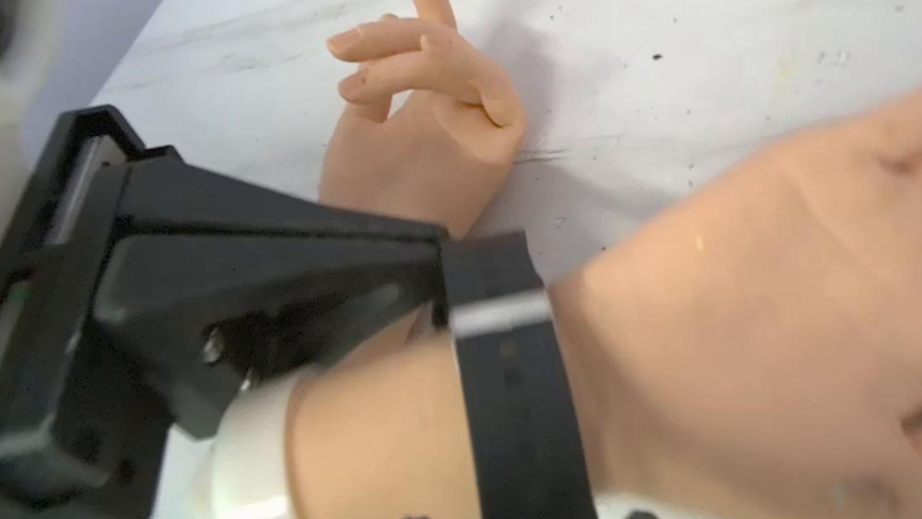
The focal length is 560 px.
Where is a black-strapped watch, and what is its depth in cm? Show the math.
Location: (539, 514)
Opposite edges: (474, 460), (580, 441)
Apparent size = sqrt((580 - 474)^2 + (460 - 441)^2) = 108 px
True size ≈ 2.0 cm
Depth = focal length * true size / apparent size = 560 * 2.0 / 108 = 10.4 cm
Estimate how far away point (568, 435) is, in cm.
10.5
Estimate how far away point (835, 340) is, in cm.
13.6
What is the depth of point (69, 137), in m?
0.159
